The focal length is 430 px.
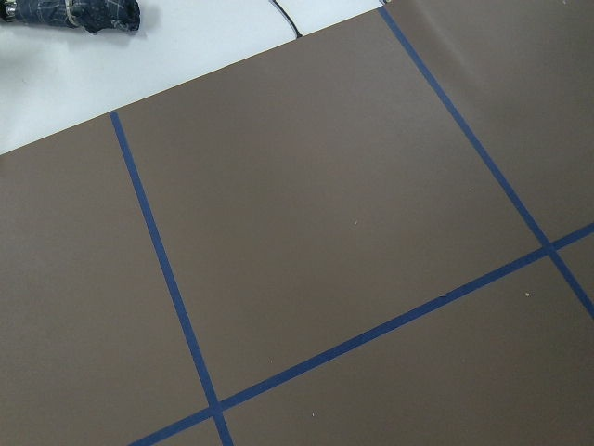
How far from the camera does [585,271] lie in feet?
1.559

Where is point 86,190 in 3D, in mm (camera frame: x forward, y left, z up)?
(540, 264, 42)

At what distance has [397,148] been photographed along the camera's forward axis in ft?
1.774

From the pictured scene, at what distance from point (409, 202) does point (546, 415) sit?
261 millimetres

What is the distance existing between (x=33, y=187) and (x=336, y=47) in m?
0.440

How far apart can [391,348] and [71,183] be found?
0.437 metres

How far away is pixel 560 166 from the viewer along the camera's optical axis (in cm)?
52.0

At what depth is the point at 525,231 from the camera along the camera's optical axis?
49.5 centimetres

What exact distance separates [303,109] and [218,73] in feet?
0.430

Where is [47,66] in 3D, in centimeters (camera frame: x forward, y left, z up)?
(74.7, 43.4, 27.6)

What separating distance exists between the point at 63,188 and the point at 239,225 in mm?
233

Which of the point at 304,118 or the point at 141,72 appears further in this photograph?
the point at 141,72

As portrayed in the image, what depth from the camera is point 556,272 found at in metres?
0.476

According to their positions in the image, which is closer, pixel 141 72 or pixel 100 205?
pixel 100 205

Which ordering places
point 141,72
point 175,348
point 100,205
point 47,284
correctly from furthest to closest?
point 141,72
point 100,205
point 47,284
point 175,348

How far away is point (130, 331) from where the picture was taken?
477 mm

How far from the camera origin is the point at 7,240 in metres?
0.522

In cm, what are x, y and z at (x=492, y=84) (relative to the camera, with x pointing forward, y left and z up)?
(56.6, -25.7, 18.5)

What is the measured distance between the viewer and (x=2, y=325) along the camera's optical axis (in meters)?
0.486

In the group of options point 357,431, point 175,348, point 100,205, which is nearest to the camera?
point 357,431

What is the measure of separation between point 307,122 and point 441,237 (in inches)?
8.72

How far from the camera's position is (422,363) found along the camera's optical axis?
17.75 inches

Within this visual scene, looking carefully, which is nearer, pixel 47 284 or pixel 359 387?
pixel 359 387
